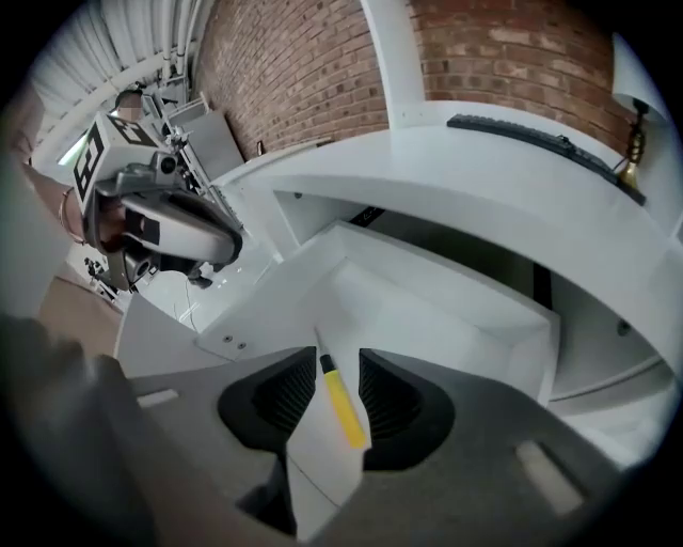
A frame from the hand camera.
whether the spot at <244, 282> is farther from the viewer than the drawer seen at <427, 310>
yes
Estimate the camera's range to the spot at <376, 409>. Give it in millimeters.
about 74 millimeters
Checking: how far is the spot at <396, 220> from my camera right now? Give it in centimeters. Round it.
about 36 centimeters
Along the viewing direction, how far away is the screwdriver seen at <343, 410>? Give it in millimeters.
about 156 millimeters
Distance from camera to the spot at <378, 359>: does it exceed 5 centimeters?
yes
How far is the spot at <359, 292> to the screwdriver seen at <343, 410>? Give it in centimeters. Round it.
about 17 centimeters
